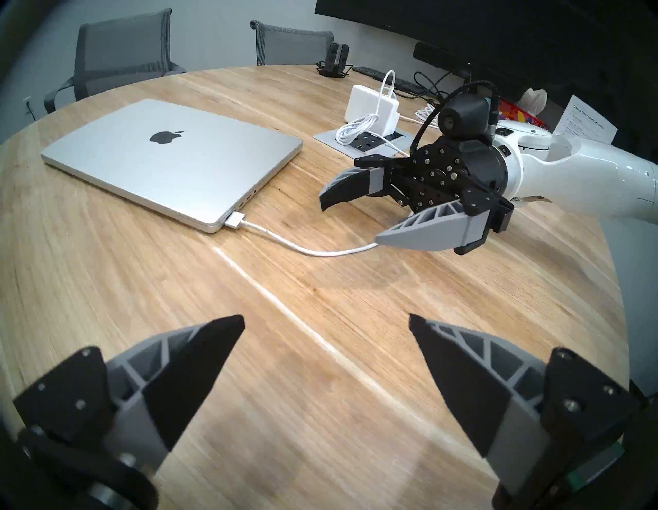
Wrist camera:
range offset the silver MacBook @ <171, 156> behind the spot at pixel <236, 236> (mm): 38
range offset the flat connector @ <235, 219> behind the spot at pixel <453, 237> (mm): 61
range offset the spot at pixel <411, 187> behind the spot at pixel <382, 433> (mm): 102
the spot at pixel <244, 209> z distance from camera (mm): 257
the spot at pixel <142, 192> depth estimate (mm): 218
